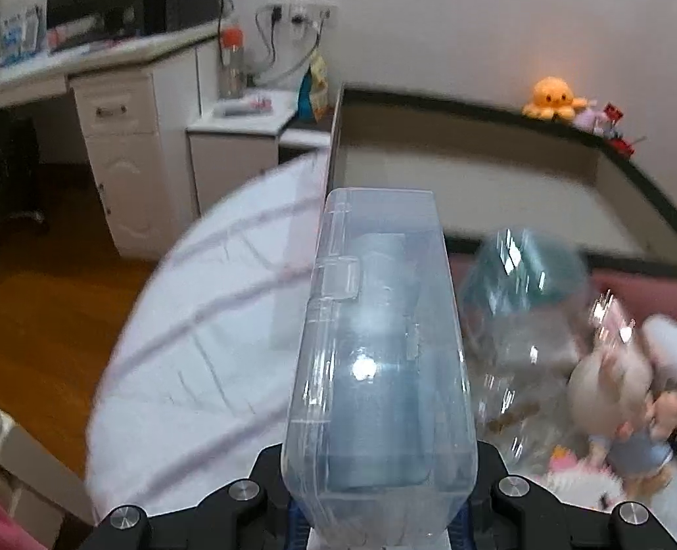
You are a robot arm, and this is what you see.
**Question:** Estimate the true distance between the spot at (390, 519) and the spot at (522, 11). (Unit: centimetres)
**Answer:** It comes to 145.4 centimetres.

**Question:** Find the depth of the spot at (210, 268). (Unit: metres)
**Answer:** Its depth is about 0.232 metres.

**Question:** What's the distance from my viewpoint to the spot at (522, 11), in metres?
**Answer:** Its depth is about 1.028 metres.

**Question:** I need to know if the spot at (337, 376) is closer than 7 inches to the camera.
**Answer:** yes

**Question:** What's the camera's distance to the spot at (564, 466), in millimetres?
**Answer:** About 127 millimetres from the camera.

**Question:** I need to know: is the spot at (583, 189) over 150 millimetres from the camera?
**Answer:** yes

